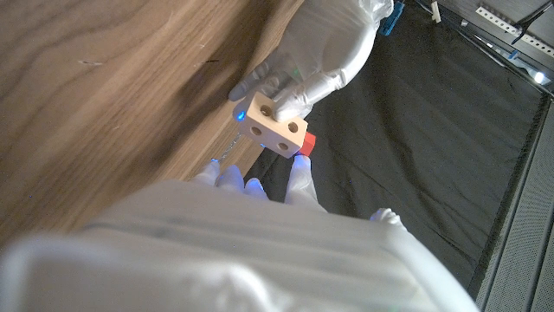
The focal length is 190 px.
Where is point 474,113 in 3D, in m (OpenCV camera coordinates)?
(0.788, -0.183, 0.780)

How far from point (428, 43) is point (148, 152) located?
1.112 metres

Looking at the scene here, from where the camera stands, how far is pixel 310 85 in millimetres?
197

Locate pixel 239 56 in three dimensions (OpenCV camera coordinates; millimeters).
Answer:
(-55, -131, 257)

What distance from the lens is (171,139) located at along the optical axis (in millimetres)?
231

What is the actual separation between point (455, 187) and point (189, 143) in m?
0.901

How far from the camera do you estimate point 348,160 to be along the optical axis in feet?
2.308

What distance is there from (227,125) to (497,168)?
1.009 m

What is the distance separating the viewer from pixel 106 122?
0.502 feet

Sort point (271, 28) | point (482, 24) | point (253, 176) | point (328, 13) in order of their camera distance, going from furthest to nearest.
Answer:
point (482, 24), point (253, 176), point (271, 28), point (328, 13)

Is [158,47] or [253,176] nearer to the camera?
[158,47]

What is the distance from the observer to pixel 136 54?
0.473 ft

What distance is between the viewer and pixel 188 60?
0.617 ft

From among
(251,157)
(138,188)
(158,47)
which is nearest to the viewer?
(158,47)

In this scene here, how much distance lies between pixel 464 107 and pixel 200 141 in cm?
101.4

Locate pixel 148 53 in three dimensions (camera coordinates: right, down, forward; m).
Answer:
(-0.104, -0.080, 0.152)

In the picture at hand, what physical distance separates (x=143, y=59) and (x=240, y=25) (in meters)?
0.121

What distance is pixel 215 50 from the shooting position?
0.213 m

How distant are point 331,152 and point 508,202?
0.675m

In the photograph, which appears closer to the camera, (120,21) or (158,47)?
(120,21)

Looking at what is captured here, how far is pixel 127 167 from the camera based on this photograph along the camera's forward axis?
0.196 metres

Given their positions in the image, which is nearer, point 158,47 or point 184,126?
point 158,47
